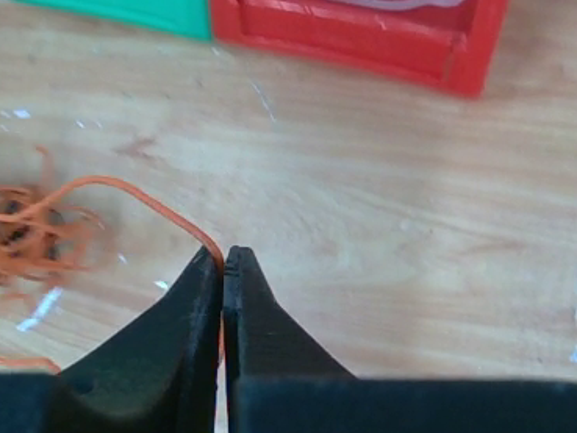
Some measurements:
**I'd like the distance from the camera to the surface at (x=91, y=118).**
349 millimeters.

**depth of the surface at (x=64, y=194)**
351 millimeters.

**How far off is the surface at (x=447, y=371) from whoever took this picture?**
300 millimeters.

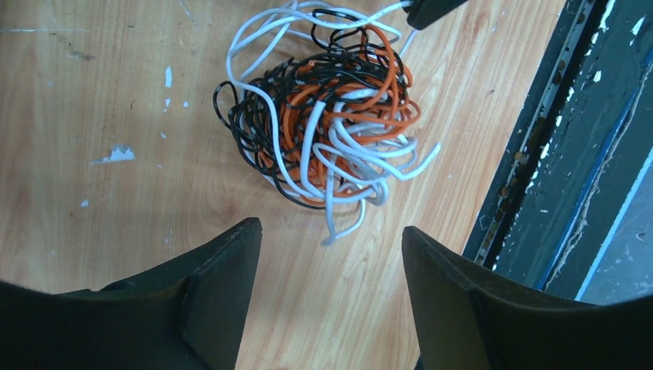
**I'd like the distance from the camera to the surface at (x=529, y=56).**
213 millimeters.

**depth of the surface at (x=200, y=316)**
84 millimeters.

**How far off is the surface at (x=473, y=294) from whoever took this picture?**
74 millimeters.

